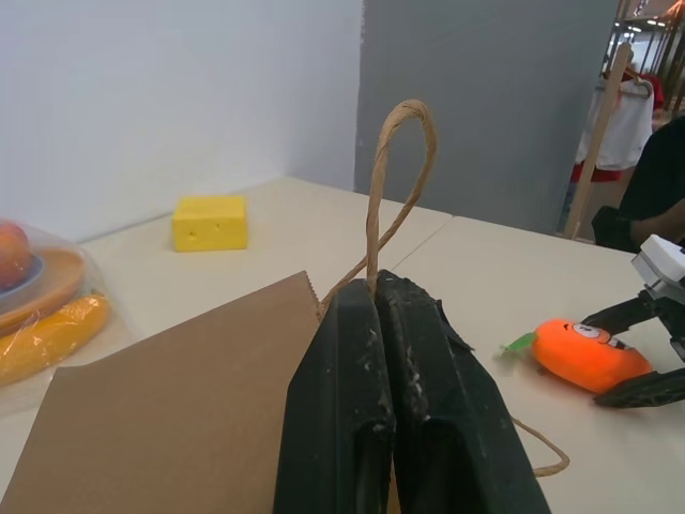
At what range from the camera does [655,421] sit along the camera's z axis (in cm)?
31.6

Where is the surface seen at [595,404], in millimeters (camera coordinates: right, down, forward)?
(197, 113, 327)

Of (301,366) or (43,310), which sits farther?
(43,310)

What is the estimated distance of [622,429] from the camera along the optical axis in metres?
0.31

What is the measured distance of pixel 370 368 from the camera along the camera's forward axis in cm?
6.2

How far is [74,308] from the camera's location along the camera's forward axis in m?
0.38

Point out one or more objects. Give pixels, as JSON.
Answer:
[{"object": "person", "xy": [659, 183]}, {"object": "cord handle", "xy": [398, 161]}]

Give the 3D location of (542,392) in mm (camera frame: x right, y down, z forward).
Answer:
(159, 106, 336)

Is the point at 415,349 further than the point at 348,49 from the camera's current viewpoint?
No

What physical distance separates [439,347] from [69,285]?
42.9cm

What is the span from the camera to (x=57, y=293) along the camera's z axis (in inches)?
14.93

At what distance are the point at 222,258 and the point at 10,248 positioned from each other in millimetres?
217

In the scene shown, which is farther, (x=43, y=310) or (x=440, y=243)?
(x=440, y=243)

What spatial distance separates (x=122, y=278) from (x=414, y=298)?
48.7cm

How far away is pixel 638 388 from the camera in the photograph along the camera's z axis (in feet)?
1.01

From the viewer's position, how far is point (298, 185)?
2.705ft

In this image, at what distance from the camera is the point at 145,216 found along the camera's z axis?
0.67 metres
